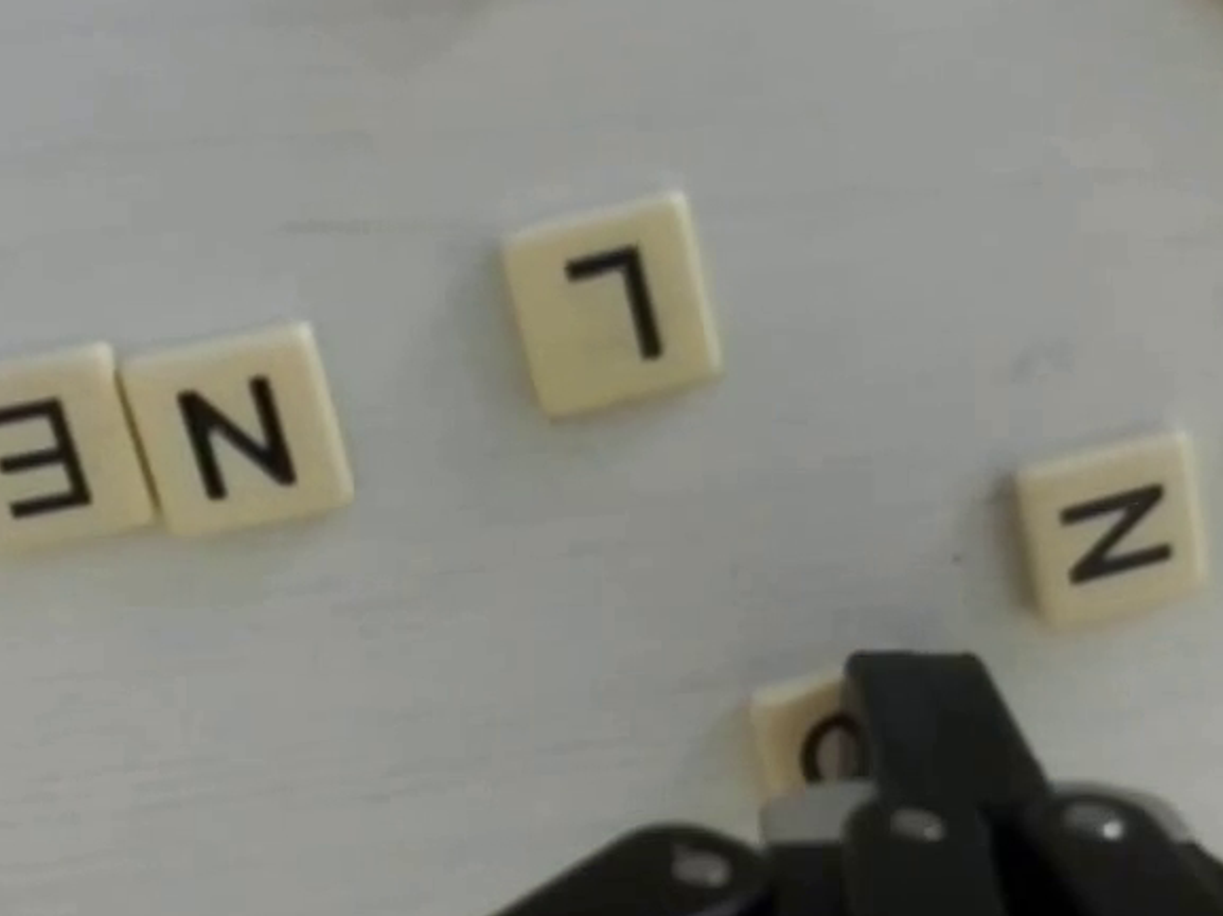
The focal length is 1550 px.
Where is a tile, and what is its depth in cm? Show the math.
Position in the image: (28, 420)
Opposite edges: (13, 360), (58, 543)
Apparent size = √((58 − 13)² + (543 − 360)²) = 188 px
Real size ≈ 1.9 cm
Depth = focal length × real size ÷ apparent size = 1550 × 1.9 ÷ 188 = 15.7 cm
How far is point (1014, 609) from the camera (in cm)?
17.3
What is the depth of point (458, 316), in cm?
15.5
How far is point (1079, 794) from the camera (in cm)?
13.1
